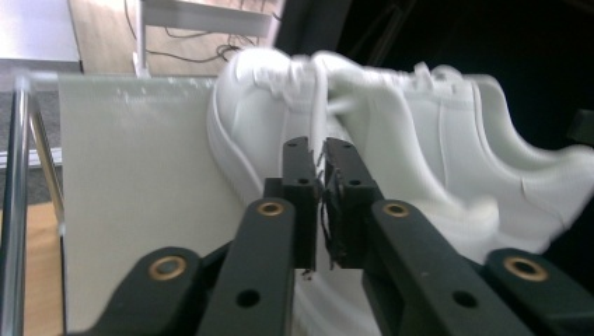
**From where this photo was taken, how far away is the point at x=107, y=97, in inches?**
10.0 in.

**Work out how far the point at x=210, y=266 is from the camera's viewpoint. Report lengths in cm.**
6.8 cm.

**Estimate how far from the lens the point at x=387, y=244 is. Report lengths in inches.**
2.6 in.

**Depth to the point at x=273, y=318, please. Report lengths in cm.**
4.7 cm.

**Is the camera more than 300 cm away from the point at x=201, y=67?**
No.

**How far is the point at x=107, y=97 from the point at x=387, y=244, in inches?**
10.6 in.

